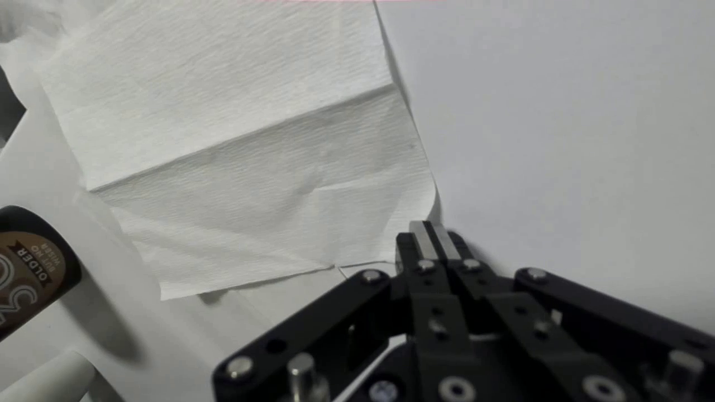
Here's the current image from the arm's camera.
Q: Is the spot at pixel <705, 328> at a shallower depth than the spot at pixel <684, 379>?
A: no
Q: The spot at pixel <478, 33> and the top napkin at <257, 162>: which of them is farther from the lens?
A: top napkin at <257, 162>
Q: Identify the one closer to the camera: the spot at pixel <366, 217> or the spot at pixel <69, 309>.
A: spot at pixel <366, 217>
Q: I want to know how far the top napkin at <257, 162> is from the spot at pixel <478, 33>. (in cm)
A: 11.2
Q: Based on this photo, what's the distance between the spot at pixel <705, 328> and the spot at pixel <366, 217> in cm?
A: 14.2
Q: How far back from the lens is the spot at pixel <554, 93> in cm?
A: 13.0
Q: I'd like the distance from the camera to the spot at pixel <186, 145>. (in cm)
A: 19.8
